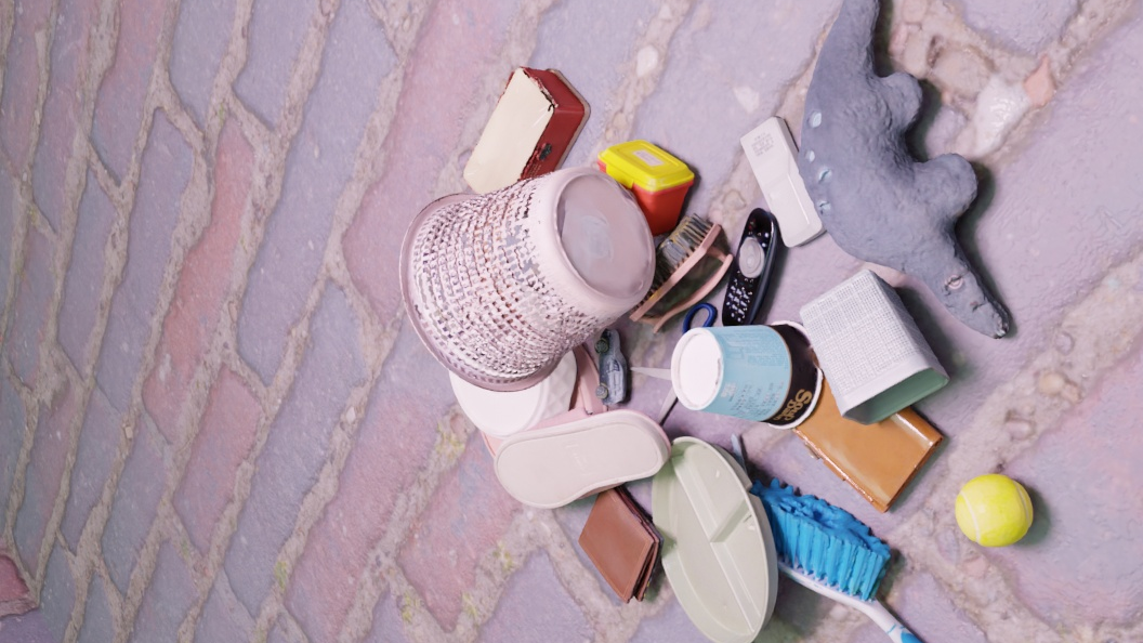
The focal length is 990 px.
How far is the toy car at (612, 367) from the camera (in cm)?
115.5
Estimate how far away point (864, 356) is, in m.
0.858
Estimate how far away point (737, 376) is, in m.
0.919
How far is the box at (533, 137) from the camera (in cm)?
116.9
